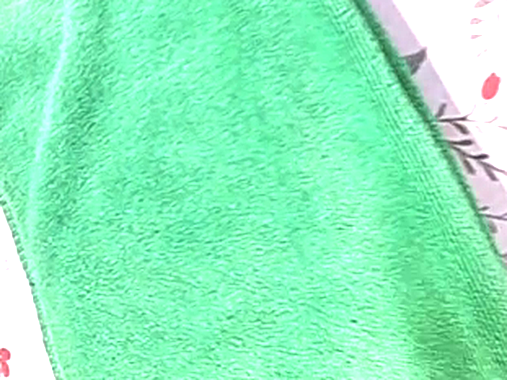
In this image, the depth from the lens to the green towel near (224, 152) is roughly 6.8 in.
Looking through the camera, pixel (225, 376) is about 6.5 in away.
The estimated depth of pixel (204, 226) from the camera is 6.7 in.
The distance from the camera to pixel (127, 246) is 7.1 in.
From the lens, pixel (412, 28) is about 6.7 in away.
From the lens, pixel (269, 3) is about 6.8 in away.
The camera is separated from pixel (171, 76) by 7.1 in.
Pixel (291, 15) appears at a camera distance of 6.6 in.
